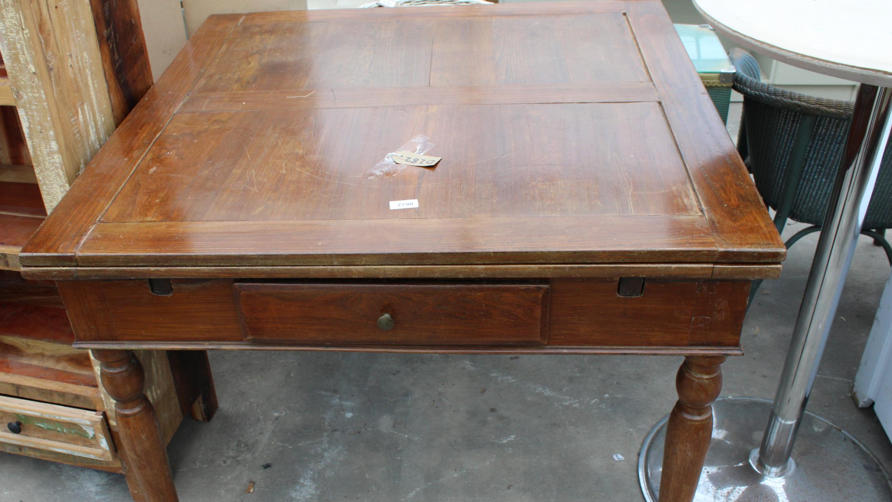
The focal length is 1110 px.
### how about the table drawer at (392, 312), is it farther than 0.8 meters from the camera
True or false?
True.

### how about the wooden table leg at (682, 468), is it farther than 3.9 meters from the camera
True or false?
False.

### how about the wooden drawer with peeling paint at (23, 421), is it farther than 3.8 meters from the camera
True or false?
False.

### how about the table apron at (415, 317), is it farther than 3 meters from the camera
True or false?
False.

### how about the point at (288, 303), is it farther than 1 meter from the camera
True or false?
True.

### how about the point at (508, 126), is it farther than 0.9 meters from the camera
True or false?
True.

